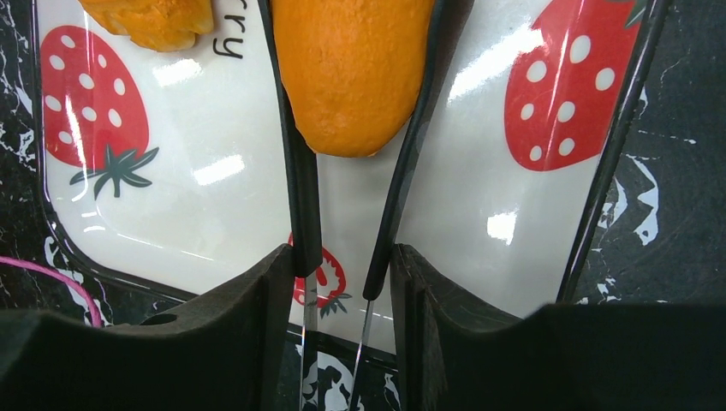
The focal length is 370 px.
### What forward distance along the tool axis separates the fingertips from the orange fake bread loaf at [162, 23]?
7.2 centimetres

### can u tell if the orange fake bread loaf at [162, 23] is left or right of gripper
Left

